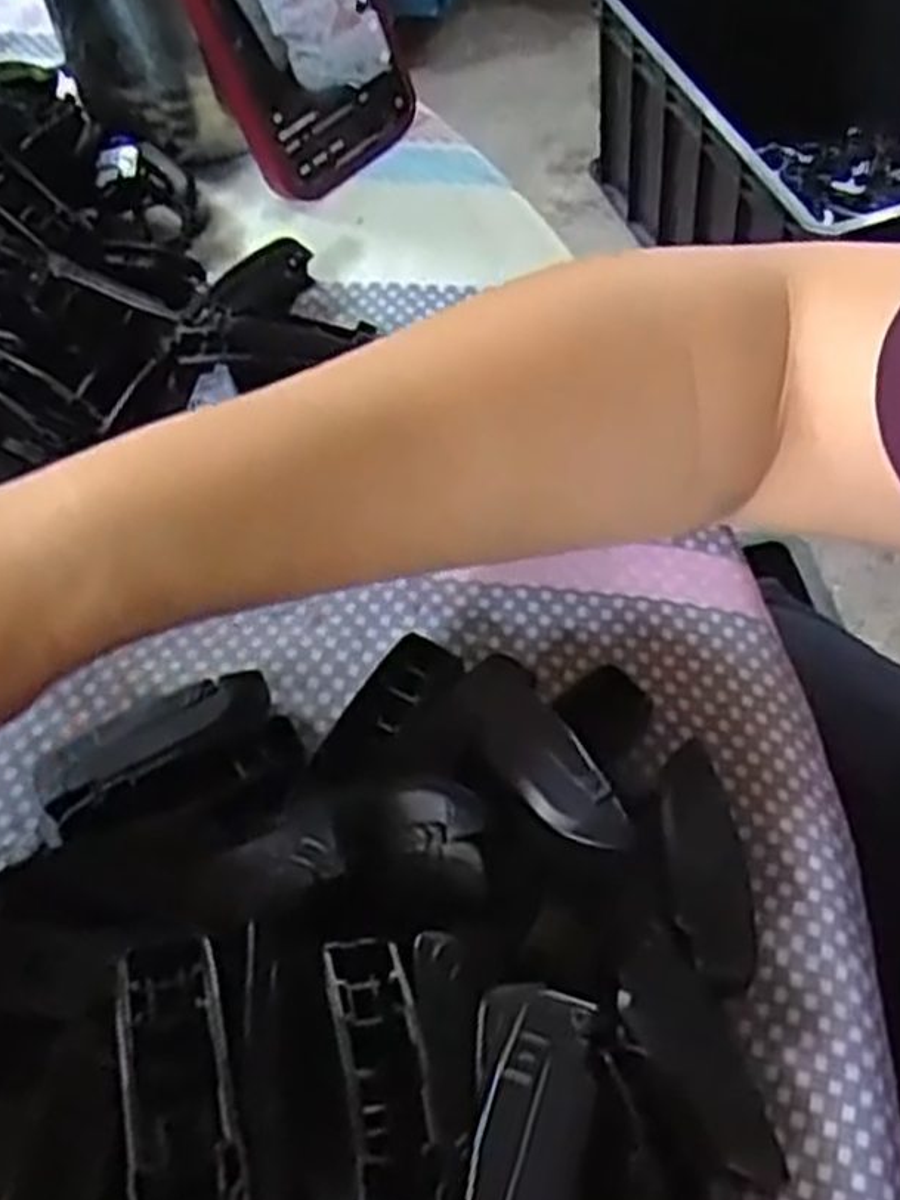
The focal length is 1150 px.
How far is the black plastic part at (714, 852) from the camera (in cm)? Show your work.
Opposite edges: (686, 741), (729, 996)
True size ≈ 6.0 cm
Apparent size = √((729 - 686)² + (996 - 741)²) = 259 px
Distance = focal length · true size / apparent size = 1150 · 6.0 / 259 = 26.6 cm
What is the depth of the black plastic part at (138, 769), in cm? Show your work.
Opposite edges: (34, 788), (271, 710)
True size ≈ 6.0 cm
Apparent size = √((271 - 34)² + (788 - 710)²) = 250 px
Distance = focal length · true size / apparent size = 1150 · 6.0 / 250 = 27.6 cm
